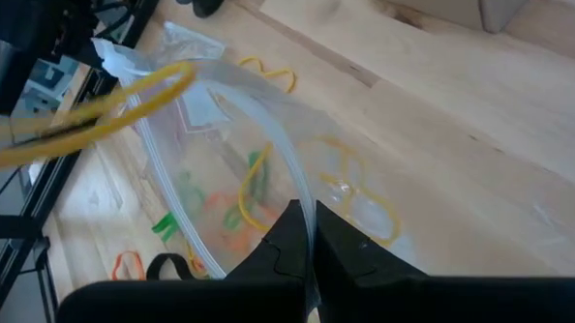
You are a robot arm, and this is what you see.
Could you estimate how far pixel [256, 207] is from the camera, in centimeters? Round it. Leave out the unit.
29
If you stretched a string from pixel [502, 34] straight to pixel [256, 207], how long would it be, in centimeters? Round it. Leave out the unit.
23
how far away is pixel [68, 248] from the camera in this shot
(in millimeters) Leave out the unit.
505
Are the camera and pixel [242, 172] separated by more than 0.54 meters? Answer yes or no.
No
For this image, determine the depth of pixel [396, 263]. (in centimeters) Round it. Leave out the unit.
7
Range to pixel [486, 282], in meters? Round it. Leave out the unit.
0.04
